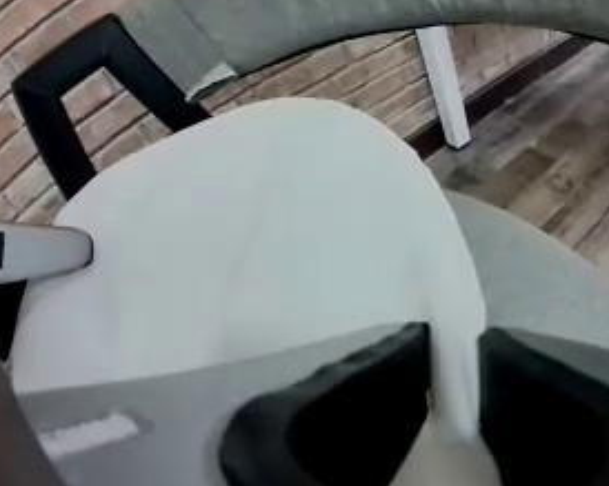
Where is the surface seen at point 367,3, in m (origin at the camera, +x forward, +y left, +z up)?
(0.226, -0.037, 0.190)

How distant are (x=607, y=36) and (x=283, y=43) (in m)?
0.267

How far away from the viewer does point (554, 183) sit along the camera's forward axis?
0.616m

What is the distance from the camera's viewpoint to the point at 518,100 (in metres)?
0.816

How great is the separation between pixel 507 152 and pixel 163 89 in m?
0.789

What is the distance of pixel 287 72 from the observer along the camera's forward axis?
25.19 inches

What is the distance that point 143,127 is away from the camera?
626 mm

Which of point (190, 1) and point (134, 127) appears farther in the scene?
point (134, 127)

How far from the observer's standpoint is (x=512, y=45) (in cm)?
73.8

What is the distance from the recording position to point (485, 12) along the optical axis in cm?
16.5

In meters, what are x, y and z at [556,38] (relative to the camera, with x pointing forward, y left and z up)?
(0.765, -0.810, 0.683)

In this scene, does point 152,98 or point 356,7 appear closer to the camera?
point 356,7

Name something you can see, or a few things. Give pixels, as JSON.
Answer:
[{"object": "grey chair seat", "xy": [556, 271]}]

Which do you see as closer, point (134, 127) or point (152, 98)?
point (152, 98)

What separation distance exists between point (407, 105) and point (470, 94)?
0.218 m

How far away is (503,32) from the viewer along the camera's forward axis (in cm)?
70.5

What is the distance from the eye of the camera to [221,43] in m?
0.289

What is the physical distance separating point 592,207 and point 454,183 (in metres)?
0.346
